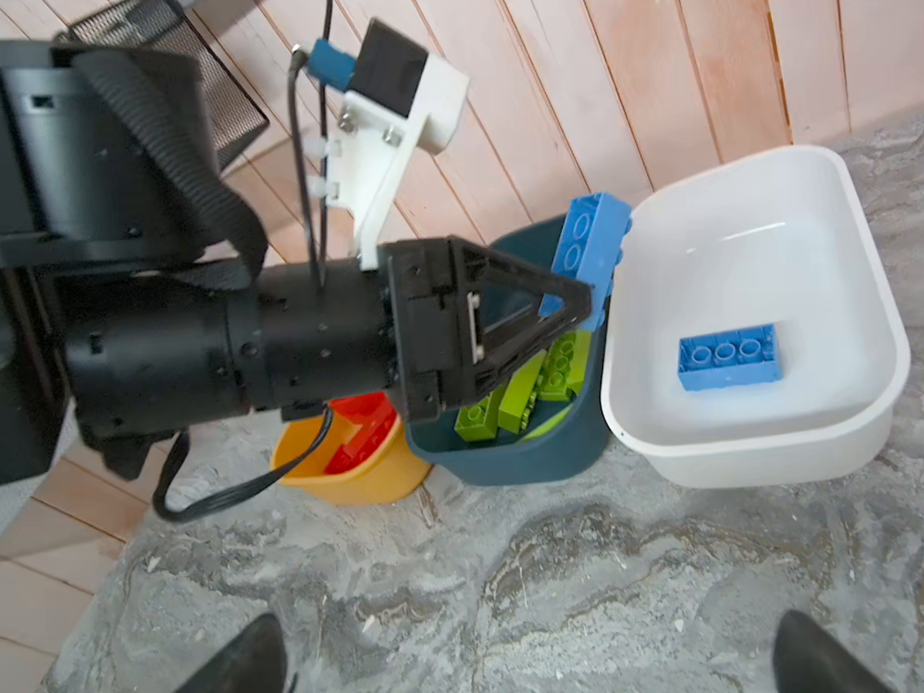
Need the vertical delta between the gripper's pointing axis and the skewed blue lego at pixel (596, 224) in end-effector coordinates.
=> Up 2.3 centimetres
Is the gripper currently to the right of the dark teal container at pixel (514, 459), so that it must move left? Yes or no?
=> Yes
In which direction and by how much should the end effector translate sideways to align with the white tub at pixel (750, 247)?
=> Right 18.3 centimetres
By how much should the gripper move forward to bring its tips level with the white tub?
=> 37.2 centimetres
